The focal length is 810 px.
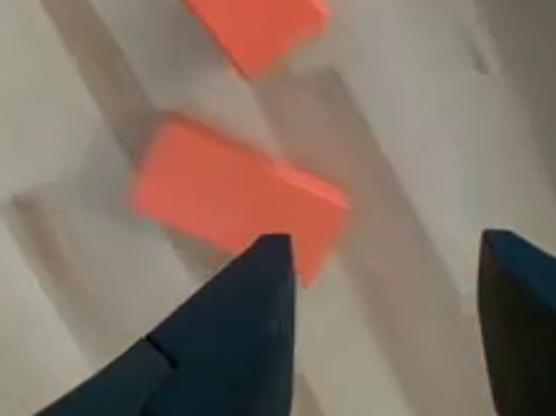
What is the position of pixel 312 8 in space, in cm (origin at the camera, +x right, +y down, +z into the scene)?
(0.9, -5.2, 20.8)

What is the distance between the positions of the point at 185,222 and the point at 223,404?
177mm

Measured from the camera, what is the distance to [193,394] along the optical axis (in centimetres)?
6.7

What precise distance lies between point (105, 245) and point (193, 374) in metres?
0.197

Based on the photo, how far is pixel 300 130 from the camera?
249mm

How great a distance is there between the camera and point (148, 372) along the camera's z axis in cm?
7.1

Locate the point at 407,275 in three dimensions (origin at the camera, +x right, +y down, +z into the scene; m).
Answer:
(0.042, 0.021, 0.265)

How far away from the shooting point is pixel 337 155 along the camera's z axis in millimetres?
251

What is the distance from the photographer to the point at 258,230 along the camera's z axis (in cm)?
24.3

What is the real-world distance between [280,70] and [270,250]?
14.9 centimetres

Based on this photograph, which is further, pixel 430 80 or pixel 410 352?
pixel 410 352

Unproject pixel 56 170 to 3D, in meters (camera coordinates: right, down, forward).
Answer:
(-0.068, -0.012, 0.253)

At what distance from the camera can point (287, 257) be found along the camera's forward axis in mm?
100

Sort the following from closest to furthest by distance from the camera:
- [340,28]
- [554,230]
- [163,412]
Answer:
[163,412] → [340,28] → [554,230]

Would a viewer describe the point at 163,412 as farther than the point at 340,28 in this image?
No

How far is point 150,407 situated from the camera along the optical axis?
0.065 metres

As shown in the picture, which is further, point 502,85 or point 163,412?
point 502,85

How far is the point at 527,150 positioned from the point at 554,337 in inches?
7.19

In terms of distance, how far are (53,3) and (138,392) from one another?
19.3 cm

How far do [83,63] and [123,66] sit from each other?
1.2 cm

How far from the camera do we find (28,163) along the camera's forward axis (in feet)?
0.828

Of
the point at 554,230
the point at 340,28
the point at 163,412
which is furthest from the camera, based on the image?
the point at 554,230

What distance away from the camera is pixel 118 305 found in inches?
10.55
